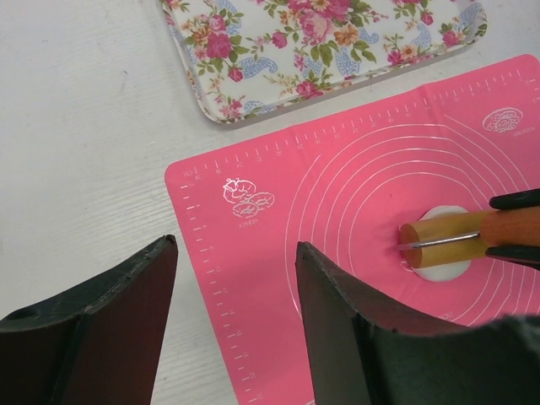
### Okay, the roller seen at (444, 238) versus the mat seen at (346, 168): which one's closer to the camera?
the roller

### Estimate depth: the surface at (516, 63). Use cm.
about 39.1 cm

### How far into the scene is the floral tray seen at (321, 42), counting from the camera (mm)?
about 353 mm

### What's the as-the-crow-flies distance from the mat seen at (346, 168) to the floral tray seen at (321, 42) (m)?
about 0.123 m

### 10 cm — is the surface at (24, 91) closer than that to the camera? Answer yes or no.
no

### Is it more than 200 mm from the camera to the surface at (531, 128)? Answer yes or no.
yes

